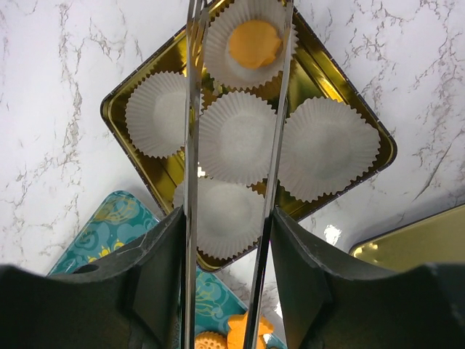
Under 8cm from my fingertips to the teal flowered tray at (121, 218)?
a) No
b) Yes
Answer: a)
